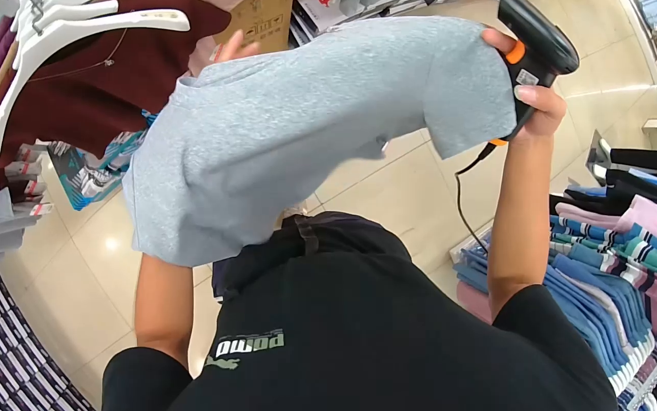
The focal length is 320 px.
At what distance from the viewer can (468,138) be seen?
0.31 meters

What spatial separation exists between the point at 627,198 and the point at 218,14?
131.6 centimetres

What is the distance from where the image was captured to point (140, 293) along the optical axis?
0.33 meters

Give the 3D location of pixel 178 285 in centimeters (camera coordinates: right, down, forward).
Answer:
(-18.6, 9.4, 34.7)

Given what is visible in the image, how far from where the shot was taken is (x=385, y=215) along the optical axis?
4.917 feet

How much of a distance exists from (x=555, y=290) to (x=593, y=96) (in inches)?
72.67

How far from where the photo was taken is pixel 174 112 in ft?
0.95

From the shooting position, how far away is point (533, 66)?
22.2 cm

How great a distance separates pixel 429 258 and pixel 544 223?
46.55 inches

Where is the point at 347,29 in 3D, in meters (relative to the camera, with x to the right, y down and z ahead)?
(0.017, -0.167, 0.262)

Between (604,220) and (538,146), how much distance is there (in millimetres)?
835

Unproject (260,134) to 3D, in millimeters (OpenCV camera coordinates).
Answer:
(-62, -66, 280)

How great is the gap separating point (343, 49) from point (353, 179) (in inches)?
42.87

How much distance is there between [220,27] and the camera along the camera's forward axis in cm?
46.9

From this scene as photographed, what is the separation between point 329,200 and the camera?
4.467 ft

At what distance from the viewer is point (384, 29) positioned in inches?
9.58

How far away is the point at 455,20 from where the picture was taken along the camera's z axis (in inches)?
8.94
